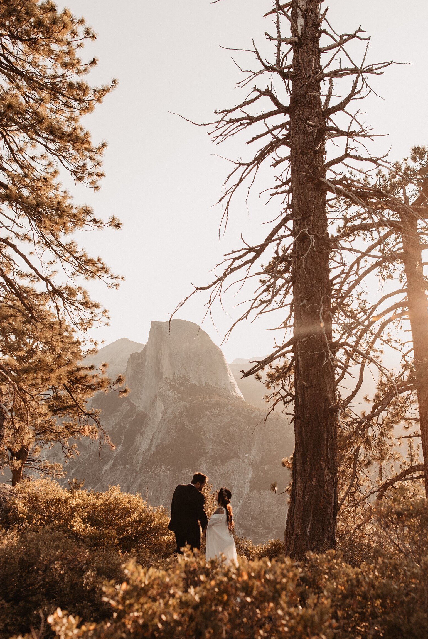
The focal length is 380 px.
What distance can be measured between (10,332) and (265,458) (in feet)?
226

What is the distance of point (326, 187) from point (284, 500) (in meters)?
61.6

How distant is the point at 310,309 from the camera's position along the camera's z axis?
4.49m

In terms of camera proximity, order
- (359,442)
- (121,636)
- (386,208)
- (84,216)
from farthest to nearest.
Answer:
(84,216)
(359,442)
(386,208)
(121,636)

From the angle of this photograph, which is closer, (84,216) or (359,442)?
(359,442)

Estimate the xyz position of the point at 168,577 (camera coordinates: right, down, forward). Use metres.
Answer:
(-0.27, 1.53, 2.31)

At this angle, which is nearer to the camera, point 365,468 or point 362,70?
point 362,70

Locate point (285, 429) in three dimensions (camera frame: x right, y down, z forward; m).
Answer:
(13.95, 21.36, 75.28)

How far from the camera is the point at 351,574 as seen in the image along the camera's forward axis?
269 cm

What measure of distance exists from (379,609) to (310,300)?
2906 millimetres

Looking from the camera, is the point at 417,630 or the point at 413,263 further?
the point at 413,263

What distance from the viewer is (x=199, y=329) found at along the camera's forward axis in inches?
189

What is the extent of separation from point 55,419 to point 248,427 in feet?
213

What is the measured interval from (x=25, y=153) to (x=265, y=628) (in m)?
9.25

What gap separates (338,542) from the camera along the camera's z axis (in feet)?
22.0

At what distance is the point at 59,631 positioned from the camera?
1.91m

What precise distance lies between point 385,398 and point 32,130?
8.32m

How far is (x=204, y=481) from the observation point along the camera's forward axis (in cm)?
605

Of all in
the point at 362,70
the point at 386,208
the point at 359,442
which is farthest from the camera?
the point at 359,442

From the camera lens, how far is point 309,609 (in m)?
2.01

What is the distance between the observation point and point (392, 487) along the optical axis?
21.9 ft

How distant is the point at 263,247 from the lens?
4746mm

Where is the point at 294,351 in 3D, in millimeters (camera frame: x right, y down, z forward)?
(975, 381, 4682)
